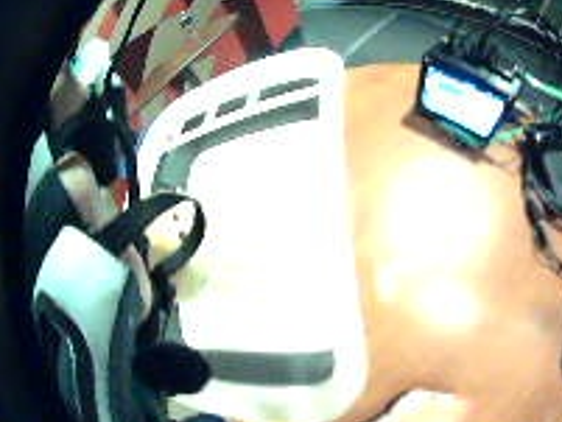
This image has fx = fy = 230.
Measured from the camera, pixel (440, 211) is 0.219 metres away.
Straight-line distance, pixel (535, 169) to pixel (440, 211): 0.160 metres.
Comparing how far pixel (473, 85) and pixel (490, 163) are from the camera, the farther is pixel (490, 163).
